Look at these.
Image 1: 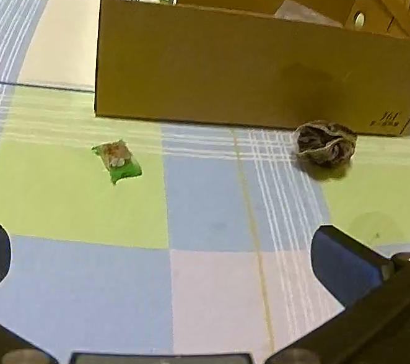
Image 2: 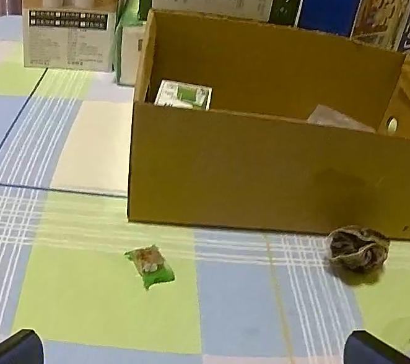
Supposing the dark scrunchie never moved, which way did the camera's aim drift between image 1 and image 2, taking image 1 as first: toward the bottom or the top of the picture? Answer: the top
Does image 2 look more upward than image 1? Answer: yes
